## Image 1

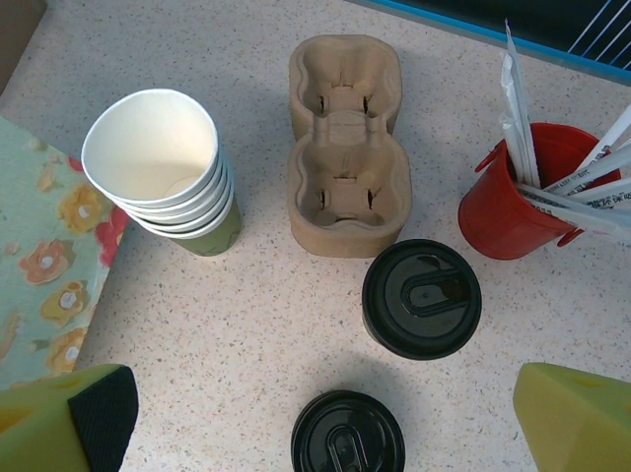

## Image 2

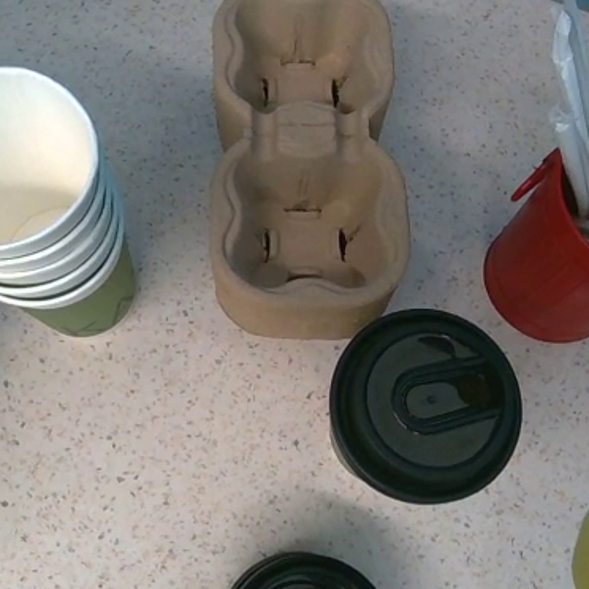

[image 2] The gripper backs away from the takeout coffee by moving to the left.
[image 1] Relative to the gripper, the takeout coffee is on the right.
